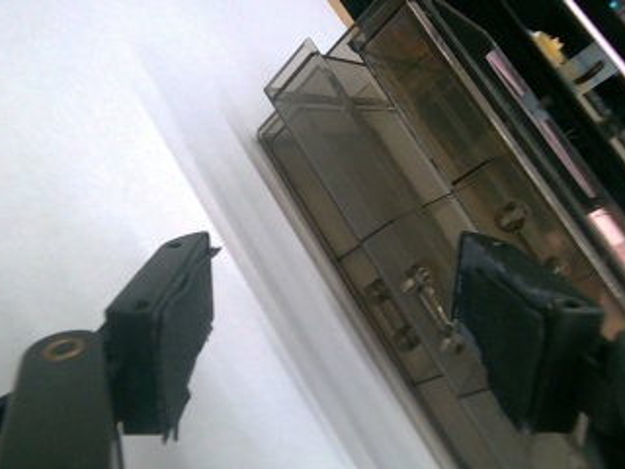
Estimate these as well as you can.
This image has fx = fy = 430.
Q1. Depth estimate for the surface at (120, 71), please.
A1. Roughly 0.187 metres.

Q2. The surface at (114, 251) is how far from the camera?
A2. Roughly 0.142 metres.

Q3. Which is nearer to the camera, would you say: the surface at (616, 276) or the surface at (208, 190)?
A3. The surface at (616, 276).

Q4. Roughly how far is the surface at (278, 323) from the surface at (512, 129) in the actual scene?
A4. Roughly 0.118 metres.

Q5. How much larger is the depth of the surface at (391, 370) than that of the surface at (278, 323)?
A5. Roughly 0.033 metres.

